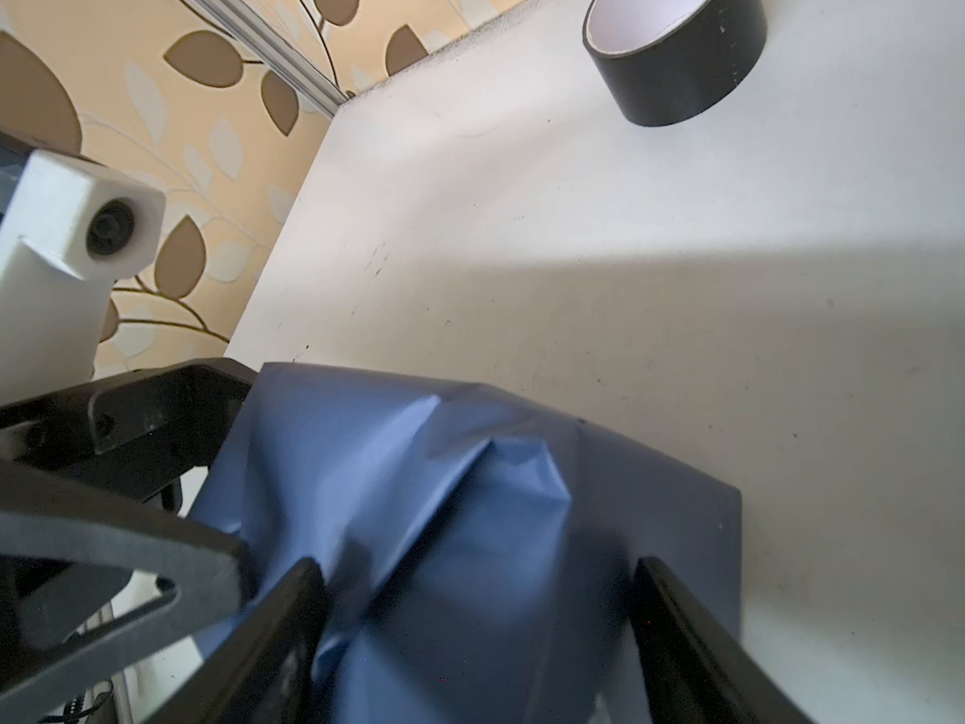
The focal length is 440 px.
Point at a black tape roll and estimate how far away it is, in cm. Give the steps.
Pixel: (694, 58)
Endpoints: (583, 38), (764, 38)
Size in pixels = 764 - 583 = 181 px
Physical size ~ 9.1 cm
Distance from the camera = focal length * physical size / size in pixels = 440 * 9.1 / 181 = 22.1 cm
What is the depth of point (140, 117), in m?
0.581
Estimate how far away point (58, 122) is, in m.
0.528
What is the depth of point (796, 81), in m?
0.211
